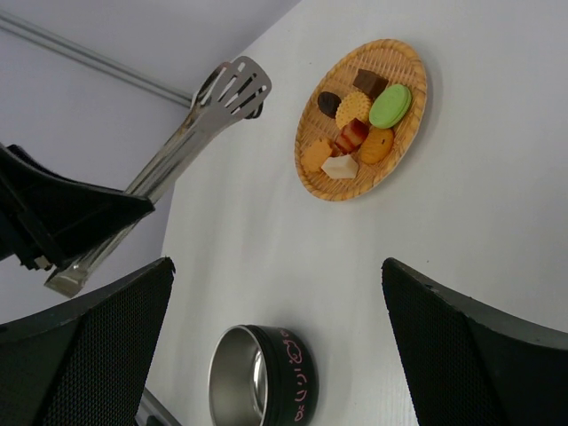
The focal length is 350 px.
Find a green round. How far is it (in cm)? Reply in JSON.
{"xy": [391, 106], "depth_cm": 32.8}
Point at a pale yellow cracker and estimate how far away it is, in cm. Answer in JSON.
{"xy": [356, 106], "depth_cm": 37.7}
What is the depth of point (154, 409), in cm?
63.6
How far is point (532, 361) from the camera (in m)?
0.061
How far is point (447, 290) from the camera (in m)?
0.107
